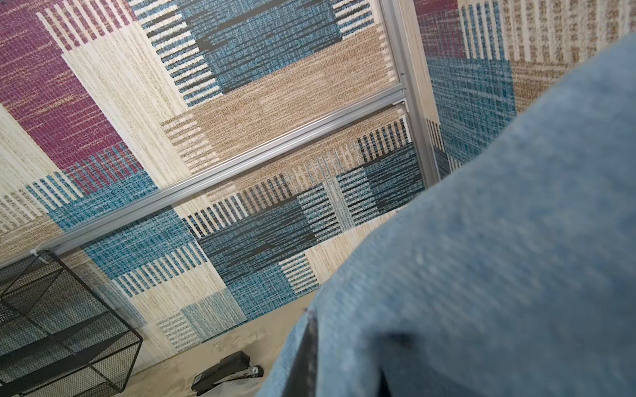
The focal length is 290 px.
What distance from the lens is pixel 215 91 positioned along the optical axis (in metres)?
0.57

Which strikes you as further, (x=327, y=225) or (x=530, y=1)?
(x=327, y=225)

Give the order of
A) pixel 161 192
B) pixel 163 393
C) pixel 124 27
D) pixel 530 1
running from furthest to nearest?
pixel 163 393 > pixel 161 192 > pixel 124 27 > pixel 530 1

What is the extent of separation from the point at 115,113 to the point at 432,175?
0.69 meters

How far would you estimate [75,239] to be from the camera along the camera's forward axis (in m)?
0.63

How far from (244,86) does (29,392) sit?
87.7 cm

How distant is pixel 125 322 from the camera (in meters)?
0.75

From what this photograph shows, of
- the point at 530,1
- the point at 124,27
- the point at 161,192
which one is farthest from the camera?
the point at 161,192

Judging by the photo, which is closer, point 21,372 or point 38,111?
point 38,111

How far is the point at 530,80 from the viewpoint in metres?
0.29

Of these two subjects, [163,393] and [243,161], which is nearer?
[243,161]

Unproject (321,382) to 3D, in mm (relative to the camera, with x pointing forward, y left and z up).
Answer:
(68, -1, -38)

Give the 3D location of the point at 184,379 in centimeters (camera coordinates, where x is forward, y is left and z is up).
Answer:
(74.0, 31.7, -40.0)

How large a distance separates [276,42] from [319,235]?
430mm

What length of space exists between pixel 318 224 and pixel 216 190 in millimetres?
253

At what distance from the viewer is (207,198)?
670 millimetres

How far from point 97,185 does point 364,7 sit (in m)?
0.64

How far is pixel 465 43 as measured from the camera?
37.1cm

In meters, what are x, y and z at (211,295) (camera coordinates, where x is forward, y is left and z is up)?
(0.780, 0.271, -0.230)

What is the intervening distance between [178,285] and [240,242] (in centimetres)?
18.8

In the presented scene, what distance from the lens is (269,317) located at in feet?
2.57

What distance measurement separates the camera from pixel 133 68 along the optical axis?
531 millimetres

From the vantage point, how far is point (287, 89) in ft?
1.94
